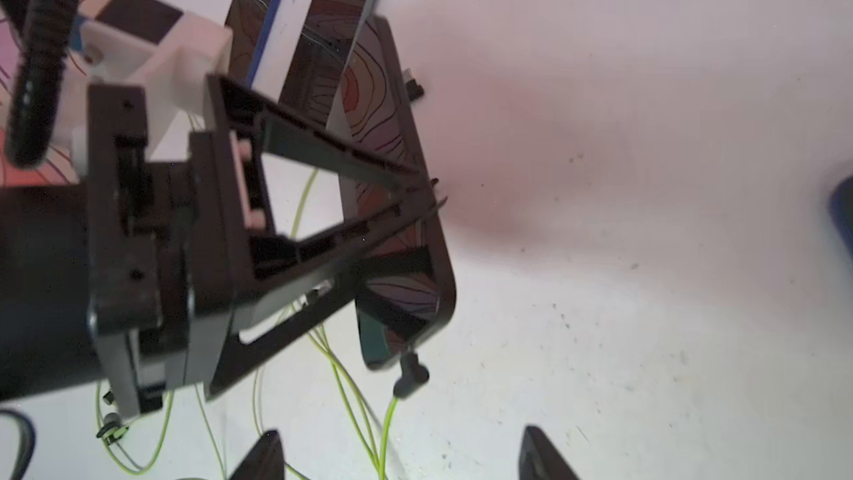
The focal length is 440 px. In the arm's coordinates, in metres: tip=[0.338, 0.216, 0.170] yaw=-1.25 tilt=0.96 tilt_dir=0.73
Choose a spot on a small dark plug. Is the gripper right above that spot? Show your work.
Small dark plug: at (409, 373)
Spot straight below the gripper: (562, 422)
Offset right in the image ≈ -0.036 m
Offset up in the image ≈ 0.018 m
Image right, in the arm's axes = (cos(yaw), sin(yaw)) = (cos(-1.25), sin(-1.25)) = (0.315, -0.949)
Image up, in the arm's axes = (-sin(yaw), cos(yaw)) = (0.949, 0.315)
Move = offset right × image right + offset up × image up = -0.036 × (0.315, -0.949) + 0.018 × (0.949, 0.315) = (0.006, 0.040) m
Goal = tip + move = (0.338, 0.216) + (0.006, 0.040) = (0.344, 0.256) m
Length of the move = √(0.006² + 0.040²) = 0.040 m
Lined up (within 0.02 m)? 0.040 ≥ 0.02, so no
